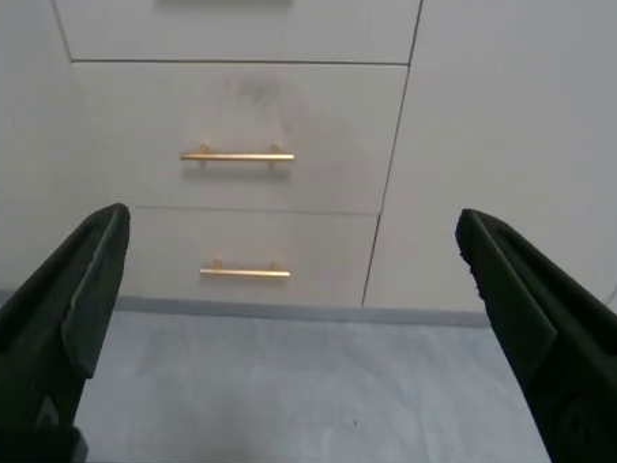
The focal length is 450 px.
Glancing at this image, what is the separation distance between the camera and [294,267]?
75.1cm

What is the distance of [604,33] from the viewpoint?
49.7cm

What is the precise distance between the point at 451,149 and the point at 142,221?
0.459 metres

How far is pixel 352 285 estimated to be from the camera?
784mm

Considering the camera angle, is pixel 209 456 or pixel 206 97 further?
pixel 209 456

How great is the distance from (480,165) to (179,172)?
1.332 ft

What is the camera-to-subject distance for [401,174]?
622 millimetres

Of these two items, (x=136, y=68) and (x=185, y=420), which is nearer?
(x=136, y=68)

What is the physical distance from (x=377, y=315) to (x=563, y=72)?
1.748ft

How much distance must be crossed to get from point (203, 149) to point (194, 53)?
12.9cm

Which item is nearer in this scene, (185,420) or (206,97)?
(206,97)

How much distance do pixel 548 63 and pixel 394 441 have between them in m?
0.611

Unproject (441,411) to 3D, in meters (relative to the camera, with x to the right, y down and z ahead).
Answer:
(0.231, 0.317, 0.809)

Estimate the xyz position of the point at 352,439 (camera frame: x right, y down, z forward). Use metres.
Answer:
(0.072, 0.355, 0.773)

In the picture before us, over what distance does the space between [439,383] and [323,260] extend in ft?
1.074

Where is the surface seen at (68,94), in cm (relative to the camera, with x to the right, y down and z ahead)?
(-29.8, -17.0, 52.6)

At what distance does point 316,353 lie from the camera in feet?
2.853

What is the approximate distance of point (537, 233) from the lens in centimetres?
70.3

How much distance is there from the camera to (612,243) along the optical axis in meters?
0.717

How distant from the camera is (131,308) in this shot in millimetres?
927

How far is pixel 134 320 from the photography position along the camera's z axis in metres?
0.911
